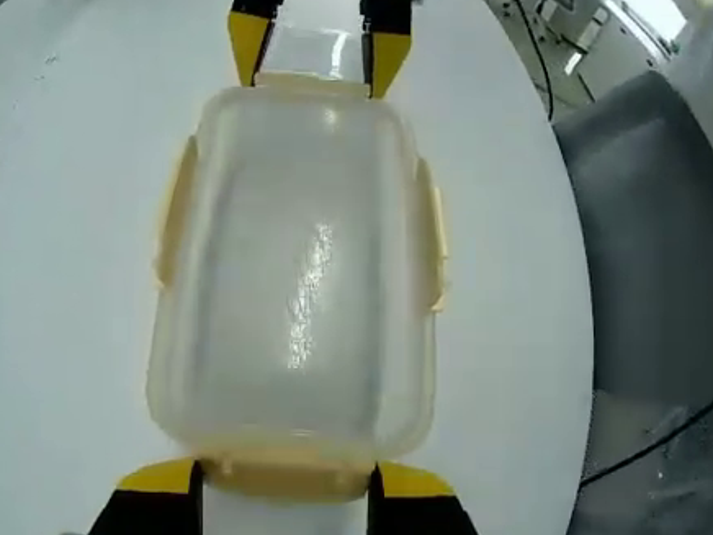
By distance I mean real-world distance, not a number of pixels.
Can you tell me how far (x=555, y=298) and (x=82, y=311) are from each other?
34.5 cm

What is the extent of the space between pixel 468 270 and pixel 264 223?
0.152 meters

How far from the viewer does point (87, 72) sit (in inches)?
9.56

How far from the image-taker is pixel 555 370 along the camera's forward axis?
22.5 centimetres

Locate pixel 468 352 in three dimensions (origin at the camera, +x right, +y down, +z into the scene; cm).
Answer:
(7.5, 5.3, 21.5)

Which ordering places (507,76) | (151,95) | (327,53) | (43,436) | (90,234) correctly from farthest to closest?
(507,76) → (327,53) → (151,95) → (90,234) → (43,436)

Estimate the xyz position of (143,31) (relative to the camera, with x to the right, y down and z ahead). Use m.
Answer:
(-0.225, -0.288, 0.278)

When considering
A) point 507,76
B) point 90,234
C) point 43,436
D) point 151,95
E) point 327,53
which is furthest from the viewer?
point 507,76

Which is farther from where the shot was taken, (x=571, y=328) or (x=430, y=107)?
(x=430, y=107)

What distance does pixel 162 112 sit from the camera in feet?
0.772

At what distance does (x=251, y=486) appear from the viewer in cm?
9.7

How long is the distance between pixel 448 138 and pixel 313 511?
294 mm

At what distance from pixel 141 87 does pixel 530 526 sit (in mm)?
489

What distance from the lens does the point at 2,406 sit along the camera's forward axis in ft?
0.423

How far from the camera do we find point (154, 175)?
213 millimetres

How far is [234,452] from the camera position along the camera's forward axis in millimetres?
100

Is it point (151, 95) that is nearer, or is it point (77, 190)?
point (77, 190)

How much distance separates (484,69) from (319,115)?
29.9 centimetres

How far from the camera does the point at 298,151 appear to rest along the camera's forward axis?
0.509 ft

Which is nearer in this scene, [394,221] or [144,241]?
[394,221]

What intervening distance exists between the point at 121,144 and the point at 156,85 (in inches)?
2.94

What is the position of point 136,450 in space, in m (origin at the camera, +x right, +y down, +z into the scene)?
(-0.124, 0.106, 0.150)

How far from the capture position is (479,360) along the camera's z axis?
8.45 inches
